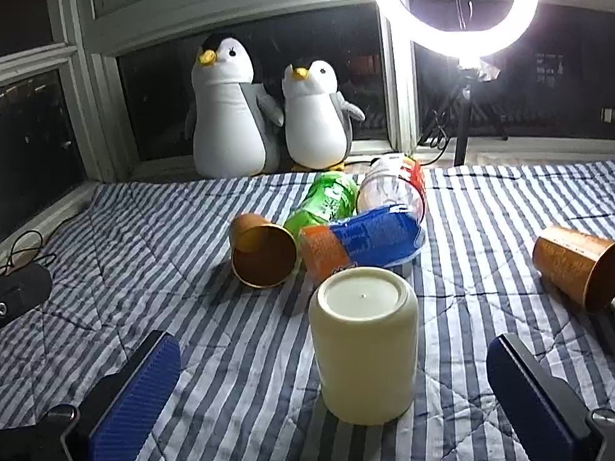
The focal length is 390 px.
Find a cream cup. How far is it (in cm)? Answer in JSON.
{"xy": [364, 345], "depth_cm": 22.2}
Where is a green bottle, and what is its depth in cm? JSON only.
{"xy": [324, 198], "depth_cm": 46.5}
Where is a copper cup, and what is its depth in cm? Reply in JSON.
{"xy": [262, 257], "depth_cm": 42.9}
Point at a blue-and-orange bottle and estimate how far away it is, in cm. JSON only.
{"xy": [367, 245], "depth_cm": 38.6}
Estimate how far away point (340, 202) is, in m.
0.473
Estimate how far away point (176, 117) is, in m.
0.862
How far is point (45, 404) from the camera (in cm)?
27.1
